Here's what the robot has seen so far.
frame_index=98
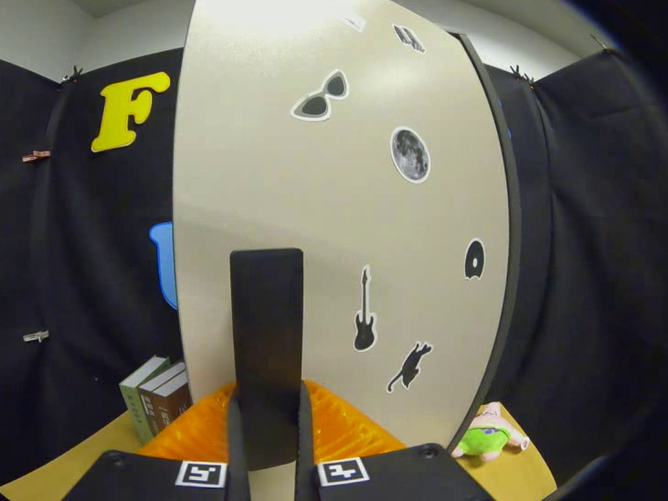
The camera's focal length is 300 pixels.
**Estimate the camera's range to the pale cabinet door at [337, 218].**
approx. 5.7 inches

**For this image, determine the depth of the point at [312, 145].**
approx. 5.4 inches

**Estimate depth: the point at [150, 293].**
approx. 25.5 inches

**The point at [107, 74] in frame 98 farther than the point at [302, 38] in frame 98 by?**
approx. 18.0 inches

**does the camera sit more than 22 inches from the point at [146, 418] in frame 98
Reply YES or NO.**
NO

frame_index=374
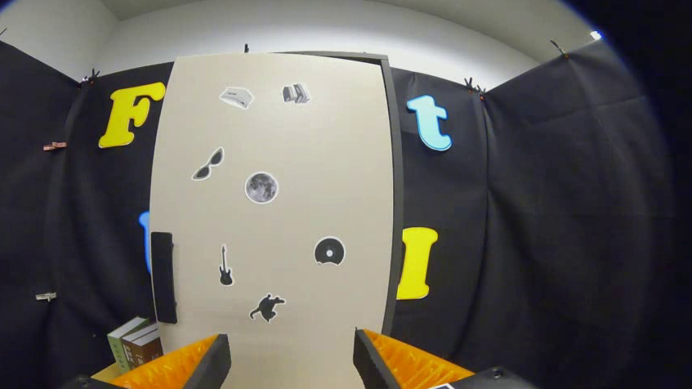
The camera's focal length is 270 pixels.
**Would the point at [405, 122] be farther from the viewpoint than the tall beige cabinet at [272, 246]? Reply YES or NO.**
YES

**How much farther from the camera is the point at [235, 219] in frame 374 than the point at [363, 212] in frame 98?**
7.7 inches

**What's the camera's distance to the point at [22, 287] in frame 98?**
approx. 19.5 inches

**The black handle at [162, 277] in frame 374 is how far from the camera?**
approx. 11.8 inches

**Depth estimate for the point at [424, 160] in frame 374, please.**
approx. 42.5 inches

